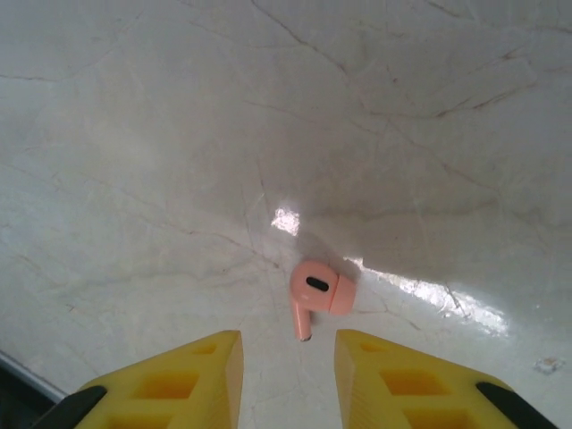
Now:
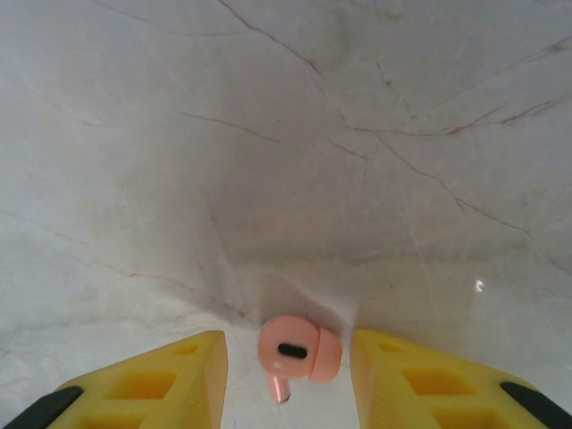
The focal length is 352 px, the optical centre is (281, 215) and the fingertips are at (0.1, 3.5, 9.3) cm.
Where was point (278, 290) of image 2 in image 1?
[307, 242]
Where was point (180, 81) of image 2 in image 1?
[247, 79]
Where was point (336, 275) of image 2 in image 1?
[353, 229]
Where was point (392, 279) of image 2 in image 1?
[397, 231]
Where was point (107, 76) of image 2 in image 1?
[194, 75]
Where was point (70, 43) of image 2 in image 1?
[171, 51]
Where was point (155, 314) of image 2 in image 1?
[205, 267]
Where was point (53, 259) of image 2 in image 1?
[128, 220]
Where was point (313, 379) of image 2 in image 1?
[332, 312]
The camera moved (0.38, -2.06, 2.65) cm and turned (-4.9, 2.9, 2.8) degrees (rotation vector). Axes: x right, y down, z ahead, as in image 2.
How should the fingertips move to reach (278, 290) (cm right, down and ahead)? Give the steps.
Same point in image 1: (307, 242)
Lens distortion: small
With the camera's turn undone = (307, 242) rotated by (4.9, -2.9, -2.8) degrees = (290, 211)
Parallax in y = 211 − 290 = -79 px
Pixels from centre = 211 − 215 = -4 px
Depth = (focal length × move down − pixels from centre × move ahead) / parallax = (352 × (-2.06) − (-4) × 2.65) / (-79) = (-725.12 − (-10.6)) / (-79) = -714.52 / (-79) = 9.0 cm
Right of the camera = (x − centre x) × depth / focal length = (278 − 281) × 9.0 / 352 = -0.1 cm
Down from the camera = (y − centre y) × depth / focal length = (290 − 215) × 9.0 / 352 = 1.9 cm
From the fingertips = (right, down, depth) − fingertips = (-0.1, 1.9, 9.0) − (0.1, 3.5, 9.3) = (-0.2, -1.6, -0.3) cm
If I closed now, would that point be between the fingertips? maybe
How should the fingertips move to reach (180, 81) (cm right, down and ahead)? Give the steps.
Same point in image 1: (247, 79)
Lens distortion: small
With the camera's turn undone = (247, 79) rotated by (4.9, -2.9, -2.8) degrees = (220, 44)
Parallax in x = 220 − 180 = 40 px
Pixels from centre = 220 − 281 = -61 px
Depth = (focal length × move right − pixels from centre × move ahead) / parallax = (352 × 0.38 − (-61) × 2.65) / 40 = (133.76 − (-161.65)) / 40 = 295.41 / 40 = 7.4 cm
Right of the camera = (x − centre x) × depth / focal length = (180 − 281) × 7.4 / 352 = -2.1 cm
Down from the camera = (y − centre y) × depth / focal length = (81 − 215) × 7.4 / 352 = -2.8 cm
From the fingertips = (right, down, depth) − fingertips = (-2.1, -2.8, 7.4) − (0.1, 3.5, 9.3) = (-2.2, -6.3, -1.9) cm
If I closed now, would that point be between the fingertips? no
